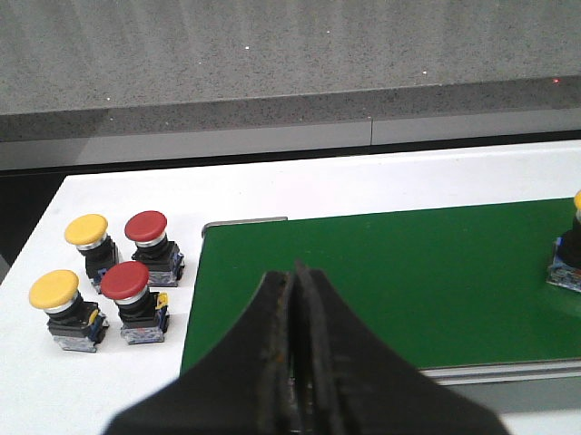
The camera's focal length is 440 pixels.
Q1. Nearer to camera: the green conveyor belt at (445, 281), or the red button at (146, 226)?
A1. green conveyor belt

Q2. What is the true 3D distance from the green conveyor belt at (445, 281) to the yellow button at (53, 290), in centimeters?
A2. 30.7

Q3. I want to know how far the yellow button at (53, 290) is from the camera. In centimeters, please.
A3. 35.6

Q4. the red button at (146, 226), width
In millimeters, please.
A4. 37

